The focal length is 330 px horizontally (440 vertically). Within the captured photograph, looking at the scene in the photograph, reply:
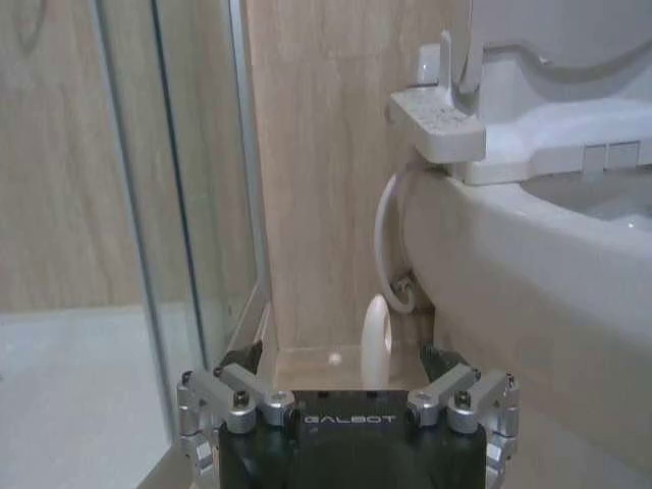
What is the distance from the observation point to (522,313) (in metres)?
0.384

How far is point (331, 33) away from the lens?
79.2 cm

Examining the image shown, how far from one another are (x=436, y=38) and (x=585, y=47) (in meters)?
0.382

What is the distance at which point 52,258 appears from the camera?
0.873 m

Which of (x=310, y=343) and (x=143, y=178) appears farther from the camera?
(x=310, y=343)

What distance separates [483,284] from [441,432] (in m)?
0.368

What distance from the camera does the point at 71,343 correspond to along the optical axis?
0.814m

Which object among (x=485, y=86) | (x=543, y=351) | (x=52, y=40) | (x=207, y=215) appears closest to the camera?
(x=543, y=351)

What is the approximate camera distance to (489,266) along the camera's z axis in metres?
0.422

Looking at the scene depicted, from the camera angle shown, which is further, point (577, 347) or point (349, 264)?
point (349, 264)

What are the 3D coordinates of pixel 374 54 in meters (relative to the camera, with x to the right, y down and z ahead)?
(0.112, -0.351, 0.798)

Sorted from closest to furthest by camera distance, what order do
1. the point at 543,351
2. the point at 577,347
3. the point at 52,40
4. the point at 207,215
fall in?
the point at 577,347, the point at 543,351, the point at 207,215, the point at 52,40

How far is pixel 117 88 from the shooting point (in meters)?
0.366

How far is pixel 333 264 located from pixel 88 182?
648 millimetres

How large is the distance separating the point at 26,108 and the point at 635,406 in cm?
119.9

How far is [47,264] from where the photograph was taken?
0.875 meters

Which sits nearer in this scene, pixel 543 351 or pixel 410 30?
pixel 543 351

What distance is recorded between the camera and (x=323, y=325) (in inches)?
34.91

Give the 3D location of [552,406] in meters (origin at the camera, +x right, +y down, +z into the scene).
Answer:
(0.273, 0.145, 0.396)

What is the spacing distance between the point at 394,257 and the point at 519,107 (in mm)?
393

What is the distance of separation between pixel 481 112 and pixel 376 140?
13.54 inches

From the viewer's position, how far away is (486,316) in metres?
0.452

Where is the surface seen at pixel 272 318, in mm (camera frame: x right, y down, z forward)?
(-149, 142, 887)
